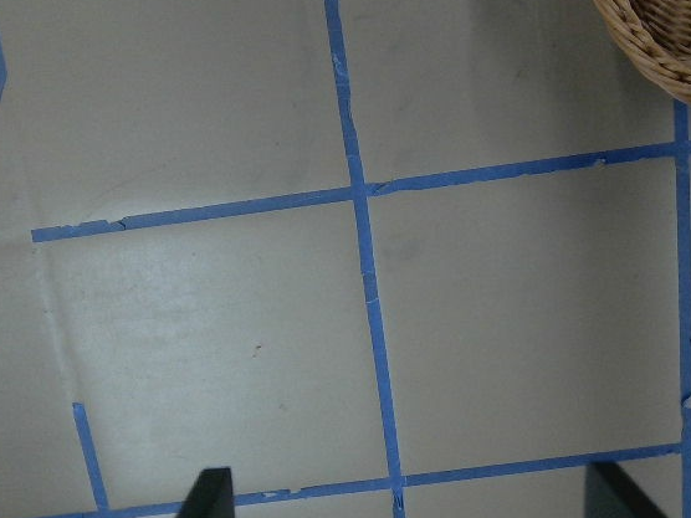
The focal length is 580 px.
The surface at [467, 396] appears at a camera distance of 45 cm.
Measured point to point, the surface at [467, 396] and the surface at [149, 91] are 33 cm apart.
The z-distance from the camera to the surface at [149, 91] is 42 cm.
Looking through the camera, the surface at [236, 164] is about 43 cm away.
